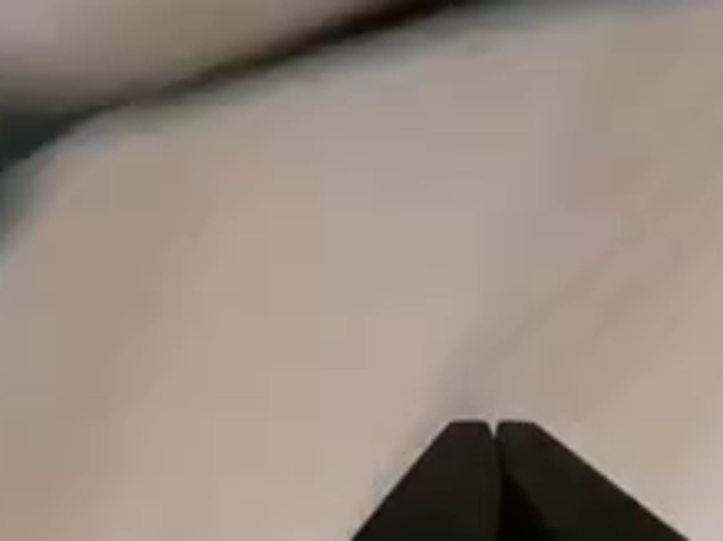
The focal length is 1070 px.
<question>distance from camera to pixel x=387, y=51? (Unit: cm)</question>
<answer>~15.5 centimeters.</answer>
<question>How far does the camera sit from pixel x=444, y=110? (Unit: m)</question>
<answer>~0.160 meters.</answer>
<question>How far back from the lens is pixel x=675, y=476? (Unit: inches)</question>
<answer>~8.0 inches.</answer>
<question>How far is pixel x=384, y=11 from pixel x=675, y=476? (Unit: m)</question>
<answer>~0.107 meters.</answer>
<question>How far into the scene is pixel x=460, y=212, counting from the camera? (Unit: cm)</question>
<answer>~17.0 centimeters.</answer>
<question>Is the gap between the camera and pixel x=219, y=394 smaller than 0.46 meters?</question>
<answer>Yes.</answer>
